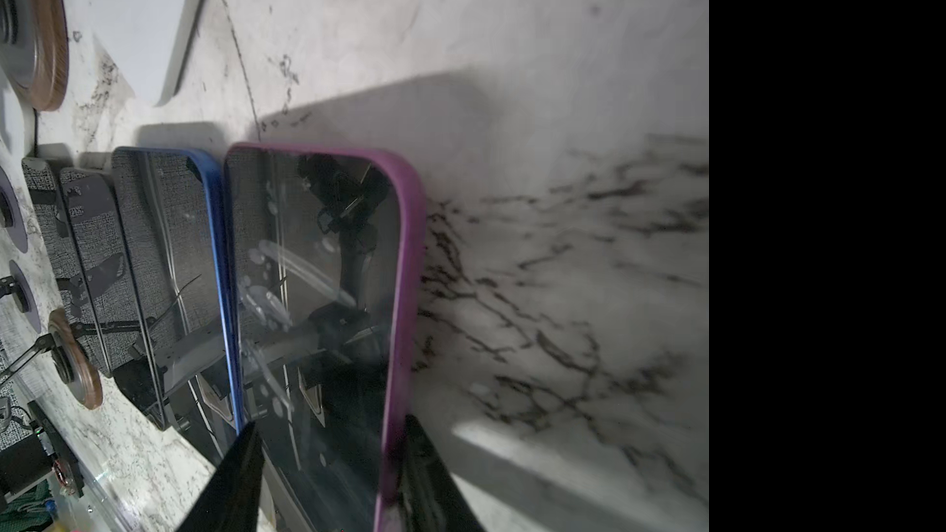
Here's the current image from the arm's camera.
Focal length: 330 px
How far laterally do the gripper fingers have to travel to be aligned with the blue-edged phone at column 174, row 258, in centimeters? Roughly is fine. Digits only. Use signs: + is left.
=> +6
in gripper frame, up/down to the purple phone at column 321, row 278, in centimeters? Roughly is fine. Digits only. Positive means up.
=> +5
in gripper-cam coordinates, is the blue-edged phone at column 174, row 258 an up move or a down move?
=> up
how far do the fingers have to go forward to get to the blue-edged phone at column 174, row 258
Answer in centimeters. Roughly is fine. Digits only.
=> 6
